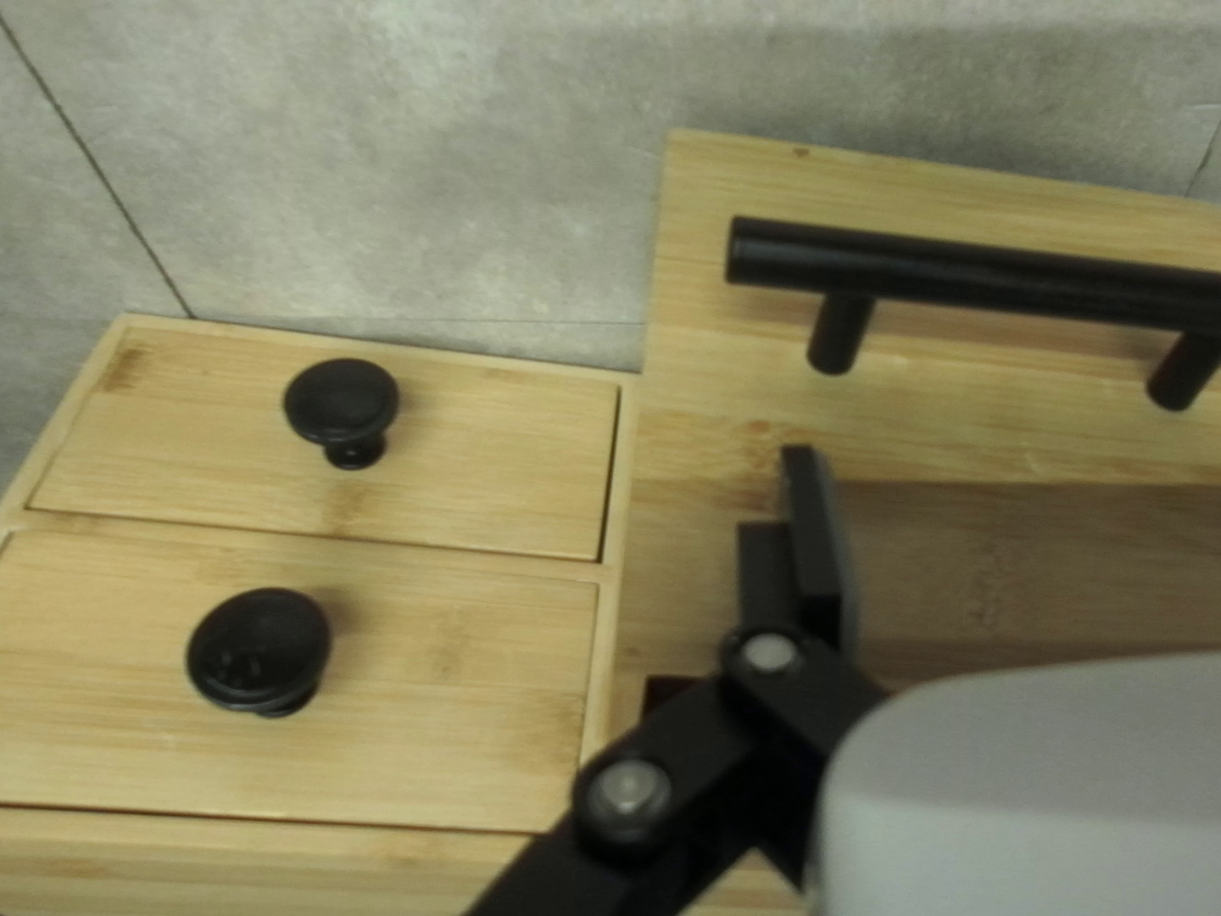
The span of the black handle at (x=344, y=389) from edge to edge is 31 millimeters.
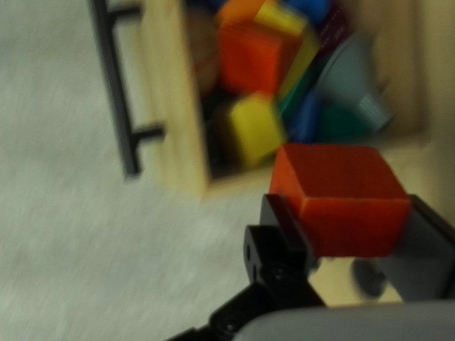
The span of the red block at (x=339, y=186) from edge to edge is 41 millimeters.
